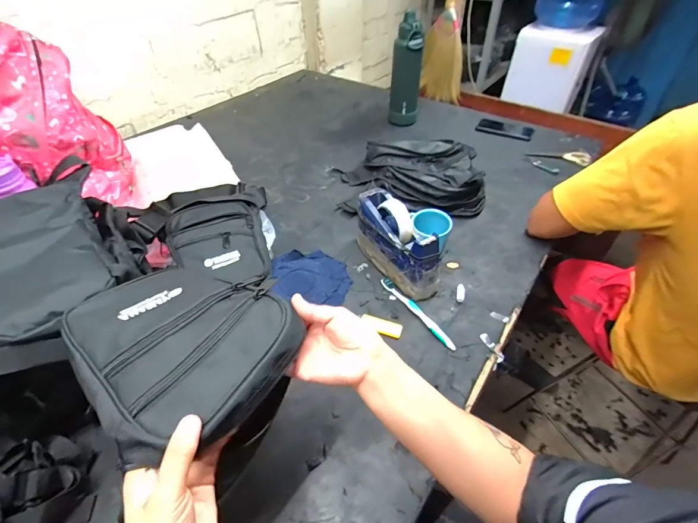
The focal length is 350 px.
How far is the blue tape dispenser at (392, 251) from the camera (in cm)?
64.4
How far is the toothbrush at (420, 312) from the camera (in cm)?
60.1
